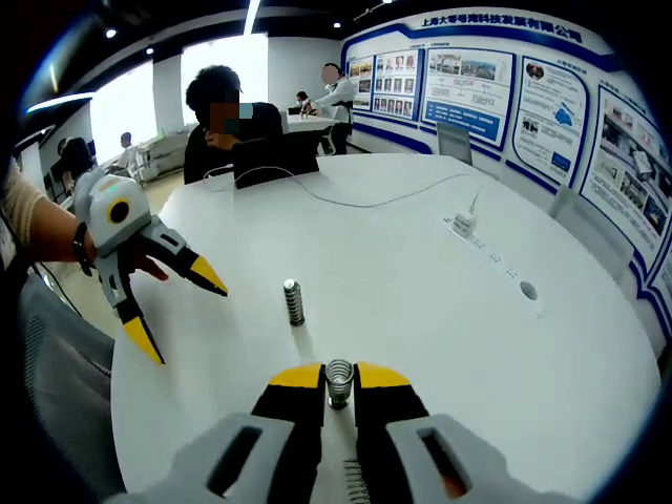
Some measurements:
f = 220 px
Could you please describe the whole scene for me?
A hand-held gripper with yellow-tipped jaws is at a metal spring over a white table, with other springs nearby and a second gripper held by someone on the left. A person in dark clothes sits behind a dark screen across the table, and a white power strip lies on the right. More people are in the background of the bright room, and blue and white information panels cover the wall.
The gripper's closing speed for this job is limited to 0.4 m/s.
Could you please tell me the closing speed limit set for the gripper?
The gripper's closing speed is limited to 0.4 m/s.
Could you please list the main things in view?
Table, springs, grippers, power strip, laptop, people, chairs, wall posters
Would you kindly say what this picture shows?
It shows a wide-angle view of two yellow-tipped grippers and some metal springs at a white table in an office-like room with people in it.
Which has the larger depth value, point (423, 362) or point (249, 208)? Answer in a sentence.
The farther one is point (249, 208).
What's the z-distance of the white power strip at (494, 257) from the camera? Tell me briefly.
Close to 13 in.
